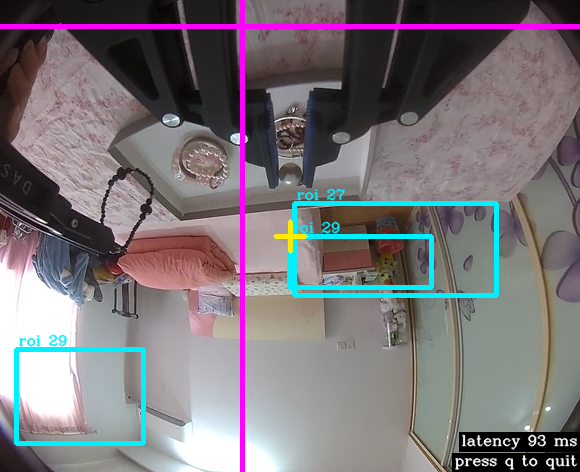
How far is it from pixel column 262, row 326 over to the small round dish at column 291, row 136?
2136 millimetres
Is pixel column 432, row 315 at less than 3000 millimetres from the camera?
yes
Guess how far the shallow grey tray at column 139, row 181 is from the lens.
271 millimetres
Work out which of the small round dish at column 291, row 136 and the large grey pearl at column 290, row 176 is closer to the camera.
the large grey pearl
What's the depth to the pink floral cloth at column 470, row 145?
237 millimetres
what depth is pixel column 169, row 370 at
2078 millimetres
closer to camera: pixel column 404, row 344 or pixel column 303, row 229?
pixel column 303, row 229
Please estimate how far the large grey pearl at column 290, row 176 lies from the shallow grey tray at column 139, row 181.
276 millimetres
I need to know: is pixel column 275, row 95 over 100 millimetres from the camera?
yes
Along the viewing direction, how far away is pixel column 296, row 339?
2009 millimetres
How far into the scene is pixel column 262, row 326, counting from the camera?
2099 millimetres
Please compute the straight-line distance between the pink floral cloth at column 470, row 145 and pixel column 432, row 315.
1680 millimetres
